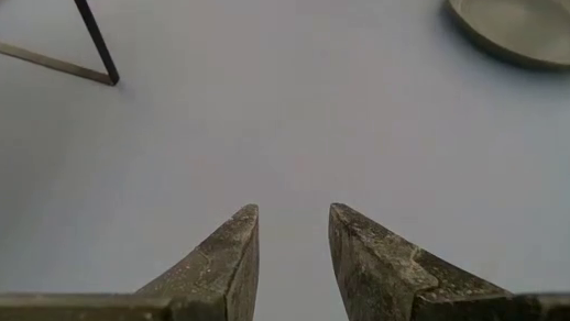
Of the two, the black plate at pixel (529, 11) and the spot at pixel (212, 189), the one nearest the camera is the spot at pixel (212, 189).
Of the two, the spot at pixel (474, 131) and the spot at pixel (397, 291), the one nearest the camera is the spot at pixel (397, 291).
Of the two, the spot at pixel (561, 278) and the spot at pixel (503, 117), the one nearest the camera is the spot at pixel (561, 278).
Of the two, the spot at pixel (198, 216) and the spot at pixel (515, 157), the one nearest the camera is the spot at pixel (198, 216).
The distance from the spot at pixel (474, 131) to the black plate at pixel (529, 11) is 22.4 centimeters.
